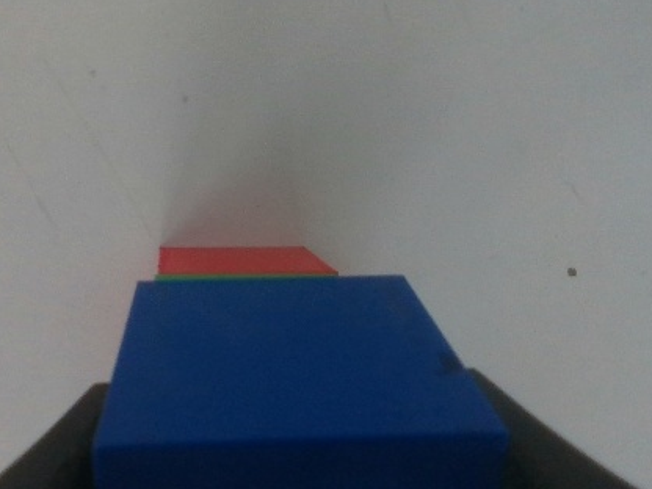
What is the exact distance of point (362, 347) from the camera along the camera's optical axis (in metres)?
0.119

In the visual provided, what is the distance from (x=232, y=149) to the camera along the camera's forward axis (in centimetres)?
23.3

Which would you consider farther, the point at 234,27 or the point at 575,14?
the point at 575,14

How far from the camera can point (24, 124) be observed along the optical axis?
21.7 centimetres

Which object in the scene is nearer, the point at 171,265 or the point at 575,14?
the point at 171,265

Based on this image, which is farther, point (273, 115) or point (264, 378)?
point (273, 115)

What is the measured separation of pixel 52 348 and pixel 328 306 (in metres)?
0.136

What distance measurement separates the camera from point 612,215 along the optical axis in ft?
0.874

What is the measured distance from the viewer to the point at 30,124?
0.714 feet

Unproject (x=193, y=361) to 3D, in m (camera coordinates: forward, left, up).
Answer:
(0.111, 0.021, -0.019)

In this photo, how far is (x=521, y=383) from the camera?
27.0 centimetres

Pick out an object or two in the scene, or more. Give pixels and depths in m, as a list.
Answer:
- blue cube (293,391): 0.105 m

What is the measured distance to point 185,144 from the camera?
9.03 inches

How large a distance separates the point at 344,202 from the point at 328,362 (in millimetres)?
135

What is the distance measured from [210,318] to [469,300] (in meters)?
0.152

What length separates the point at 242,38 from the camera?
228 millimetres

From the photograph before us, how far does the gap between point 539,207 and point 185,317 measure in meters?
0.169

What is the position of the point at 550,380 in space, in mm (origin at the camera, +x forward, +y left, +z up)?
(272, -83, -50)
